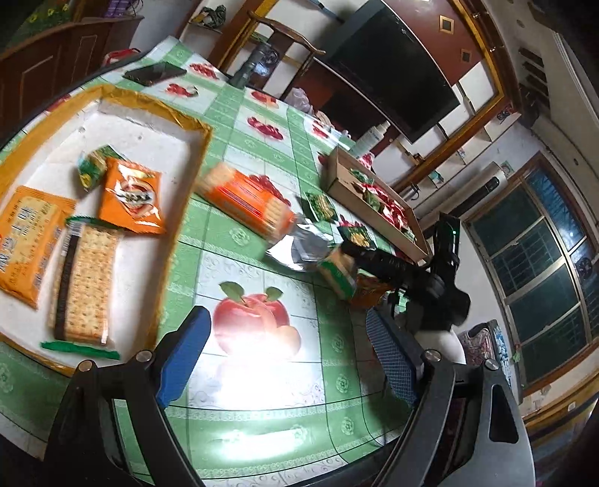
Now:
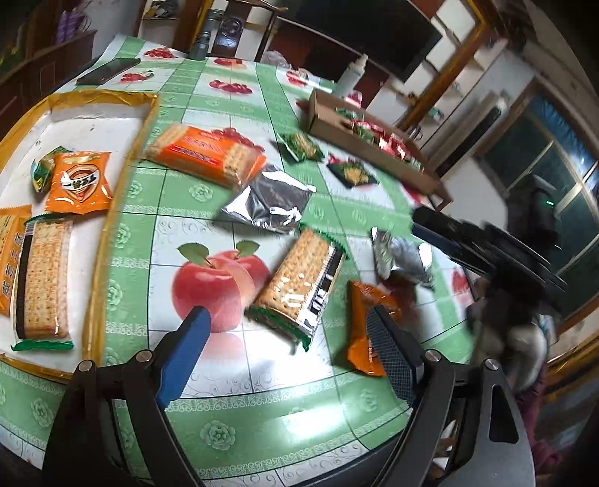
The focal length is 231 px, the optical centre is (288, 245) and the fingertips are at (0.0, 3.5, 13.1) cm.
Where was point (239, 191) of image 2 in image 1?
[274, 241]
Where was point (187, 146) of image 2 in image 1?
[235, 191]
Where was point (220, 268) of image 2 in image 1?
[252, 307]
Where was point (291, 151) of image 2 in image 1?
[313, 210]
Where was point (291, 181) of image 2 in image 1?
[320, 234]
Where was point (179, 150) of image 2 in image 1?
[228, 193]
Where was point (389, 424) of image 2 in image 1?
[362, 446]
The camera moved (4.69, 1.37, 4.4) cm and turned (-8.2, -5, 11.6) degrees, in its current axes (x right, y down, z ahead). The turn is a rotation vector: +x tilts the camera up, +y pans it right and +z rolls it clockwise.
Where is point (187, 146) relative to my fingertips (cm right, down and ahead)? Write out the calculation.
Match in image 1: (235, 191)
Lens distortion: too large to triangulate
Depth by eye ≈ 20.2 cm
Right of the camera ≈ -10.1 cm
Down from the camera ≈ -10.0 cm
Offset = (right, down, depth) - fingertips = (-10.1, -10.0, 20.2) - (0.0, 3.5, 13.1) = (-10.1, -13.5, 7.1) cm
If I closed now, would that point be between the fingertips? no
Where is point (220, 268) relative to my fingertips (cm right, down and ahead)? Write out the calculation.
Match in image 1: (252, 307)
Lens distortion: small
Corrected for the turn = (252, 307) rotated by (8.2, 5, -11.6) degrees = (282, 276)
Shift in x = 282 - 220 = 62 px
Pixels from centre = 282 - 288 = -6 px
Depth = (focal length · move right - pixels from centre · move ahead) / shift = (231 · 4.69 - (-6) · 4.4) / 62 = (1083.39 - (-26.4)) / 62 = 1109.79 / 62 = 17.9 cm
Right of the camera = (x - centre x) · depth / focal length = (220 - 288) · 17.9 / 231 = -5.3 cm
Down from the camera = (y - centre y) · depth / focal length = (268 - 245) · 17.9 / 231 = 1.8 cm
Offset = (right, down, depth) - fingertips = (-5.3, 1.8, 17.9) - (0.0, 3.5, 13.1) = (-5.3, -1.7, 4.8) cm
If I closed now, would that point be between the fingertips? no
